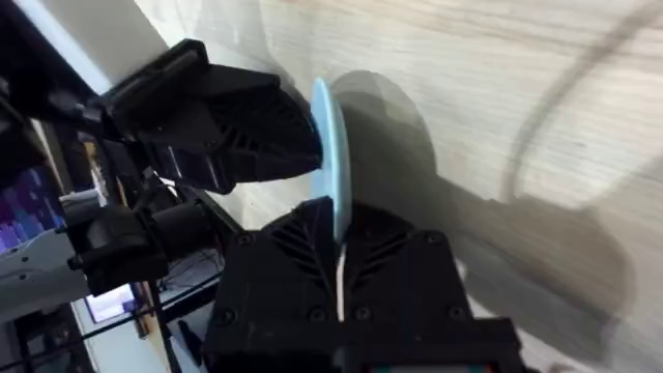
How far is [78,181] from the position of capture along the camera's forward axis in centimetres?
184.1

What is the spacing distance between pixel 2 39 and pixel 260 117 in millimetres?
153

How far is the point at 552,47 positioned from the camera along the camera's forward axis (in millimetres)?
139

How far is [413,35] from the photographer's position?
0.598 feet

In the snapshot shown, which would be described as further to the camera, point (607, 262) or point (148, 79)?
point (148, 79)

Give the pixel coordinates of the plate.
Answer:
(334, 155)

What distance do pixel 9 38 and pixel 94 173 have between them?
1666 mm

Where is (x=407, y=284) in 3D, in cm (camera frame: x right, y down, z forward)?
(2.3, 3.4, 12.4)

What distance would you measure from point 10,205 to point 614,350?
7.263ft

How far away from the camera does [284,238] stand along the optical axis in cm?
15.1

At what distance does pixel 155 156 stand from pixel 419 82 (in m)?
0.159

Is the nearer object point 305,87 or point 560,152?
point 560,152

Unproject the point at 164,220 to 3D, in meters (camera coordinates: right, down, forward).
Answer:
(-0.200, 0.046, 0.441)

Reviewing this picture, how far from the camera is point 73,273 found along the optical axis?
0.401m

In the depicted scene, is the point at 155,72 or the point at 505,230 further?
the point at 155,72

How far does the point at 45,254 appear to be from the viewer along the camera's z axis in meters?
0.401

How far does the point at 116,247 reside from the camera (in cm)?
39.7

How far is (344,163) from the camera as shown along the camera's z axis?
6.96 inches
